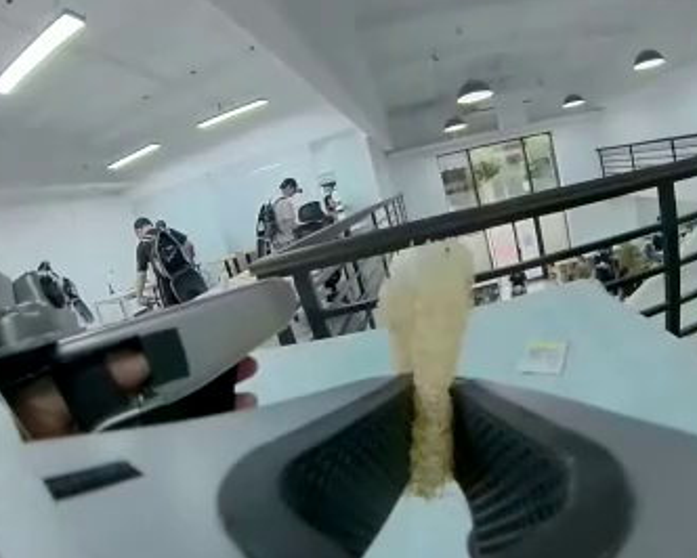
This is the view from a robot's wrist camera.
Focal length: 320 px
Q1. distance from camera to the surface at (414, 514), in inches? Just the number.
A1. 14.7

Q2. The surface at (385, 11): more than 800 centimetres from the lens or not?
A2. Nope

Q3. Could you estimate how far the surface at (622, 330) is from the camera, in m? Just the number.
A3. 0.495

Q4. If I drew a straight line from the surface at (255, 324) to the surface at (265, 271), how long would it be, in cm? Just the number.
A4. 102.4

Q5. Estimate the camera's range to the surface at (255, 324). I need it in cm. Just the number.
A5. 15.1

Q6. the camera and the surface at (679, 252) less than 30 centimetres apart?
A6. Nope

